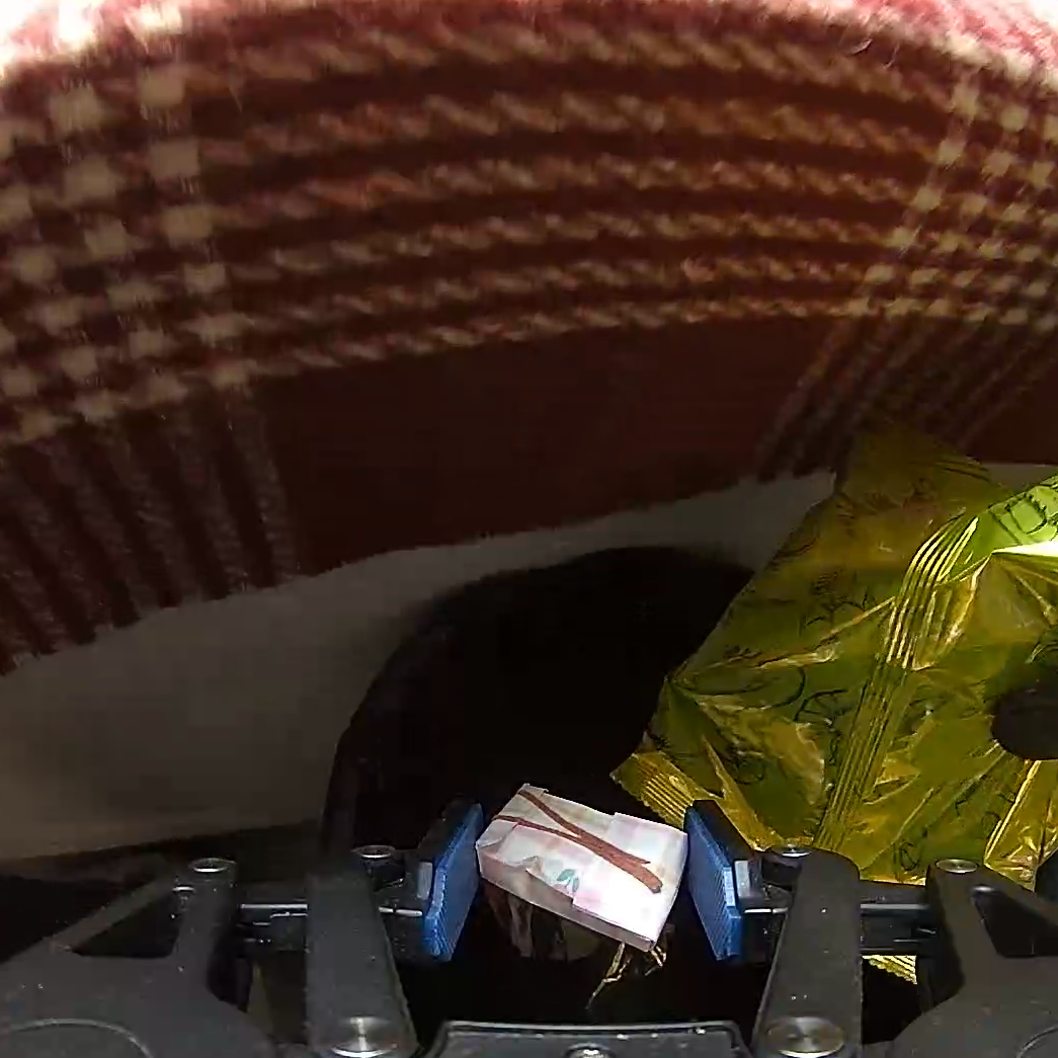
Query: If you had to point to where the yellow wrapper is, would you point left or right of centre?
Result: right
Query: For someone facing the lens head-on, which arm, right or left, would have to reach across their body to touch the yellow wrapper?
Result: right
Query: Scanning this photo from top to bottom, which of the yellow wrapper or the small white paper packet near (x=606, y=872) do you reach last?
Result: the small white paper packet
